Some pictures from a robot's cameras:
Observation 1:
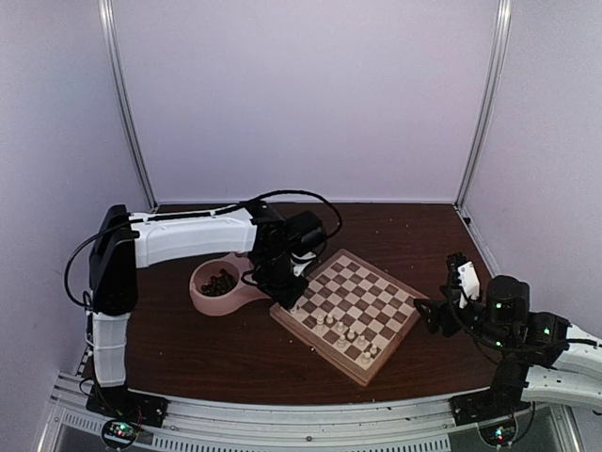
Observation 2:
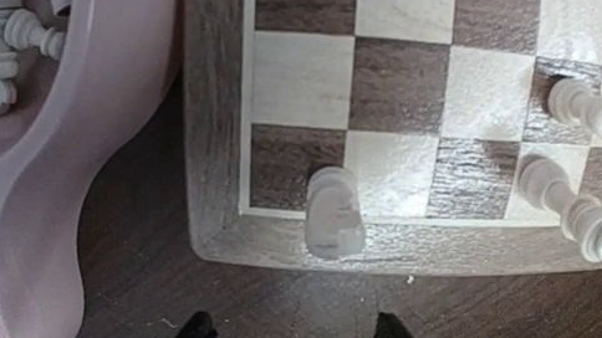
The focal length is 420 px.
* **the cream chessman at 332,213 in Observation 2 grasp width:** 1.5 cm.
